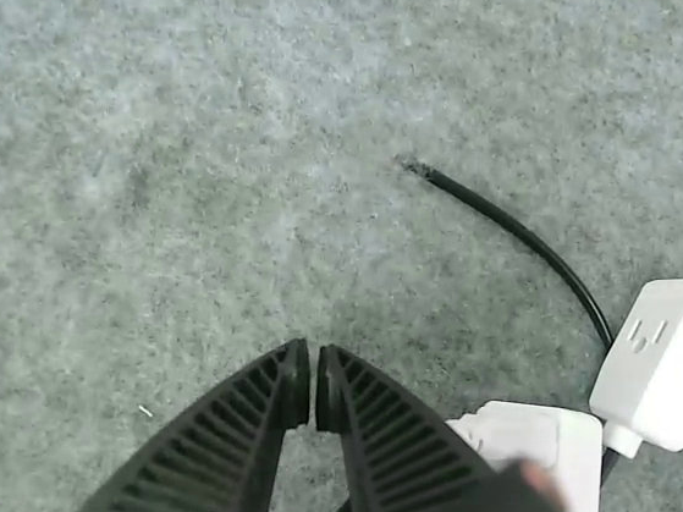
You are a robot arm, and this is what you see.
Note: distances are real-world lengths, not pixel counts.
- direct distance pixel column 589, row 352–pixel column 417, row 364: 2.3 inches.
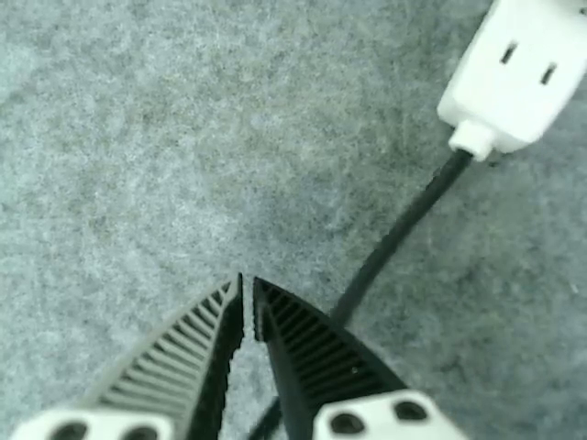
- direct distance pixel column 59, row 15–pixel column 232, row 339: 4.2 inches.
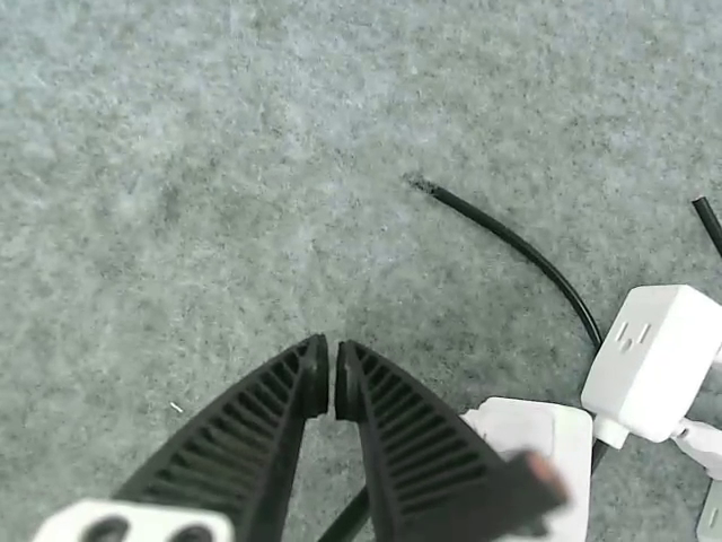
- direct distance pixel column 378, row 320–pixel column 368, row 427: 3.0 inches.
